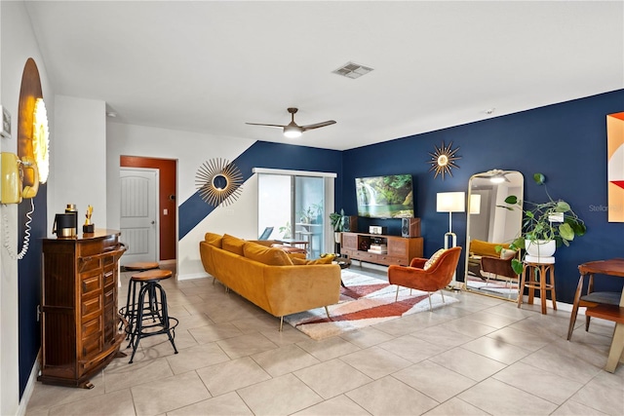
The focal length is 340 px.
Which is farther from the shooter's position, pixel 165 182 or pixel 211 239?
pixel 165 182

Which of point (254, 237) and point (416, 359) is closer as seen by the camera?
point (416, 359)

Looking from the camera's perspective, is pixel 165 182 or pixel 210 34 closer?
pixel 210 34

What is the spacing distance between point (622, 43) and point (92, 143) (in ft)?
18.0

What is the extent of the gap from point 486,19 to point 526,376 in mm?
2669

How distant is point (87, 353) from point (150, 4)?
2.48 m

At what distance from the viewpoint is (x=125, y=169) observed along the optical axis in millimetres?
7082

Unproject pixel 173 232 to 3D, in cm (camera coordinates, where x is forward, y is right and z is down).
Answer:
(763, -308, 54)

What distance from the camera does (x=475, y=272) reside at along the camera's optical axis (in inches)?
207

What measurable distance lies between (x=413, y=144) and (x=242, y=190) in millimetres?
3354

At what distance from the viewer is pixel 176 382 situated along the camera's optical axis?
252cm

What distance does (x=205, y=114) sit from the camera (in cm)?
496

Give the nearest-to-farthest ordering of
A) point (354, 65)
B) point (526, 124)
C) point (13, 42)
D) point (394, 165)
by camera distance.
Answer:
point (13, 42) < point (354, 65) < point (526, 124) < point (394, 165)

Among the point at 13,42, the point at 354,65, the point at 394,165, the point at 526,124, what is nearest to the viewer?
the point at 13,42

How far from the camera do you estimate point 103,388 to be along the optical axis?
95.7 inches

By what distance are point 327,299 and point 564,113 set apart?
3.76 m

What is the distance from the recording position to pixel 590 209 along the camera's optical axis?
4090 mm

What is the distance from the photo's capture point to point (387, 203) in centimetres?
669

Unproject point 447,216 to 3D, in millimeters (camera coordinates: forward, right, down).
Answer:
(5824, 2289, 149)

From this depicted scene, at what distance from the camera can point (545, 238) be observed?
162 inches

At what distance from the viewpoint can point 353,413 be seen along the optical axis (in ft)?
7.05

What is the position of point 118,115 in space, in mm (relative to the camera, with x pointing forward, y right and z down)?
(5016, -2825, -1352)

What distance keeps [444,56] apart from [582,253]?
304cm
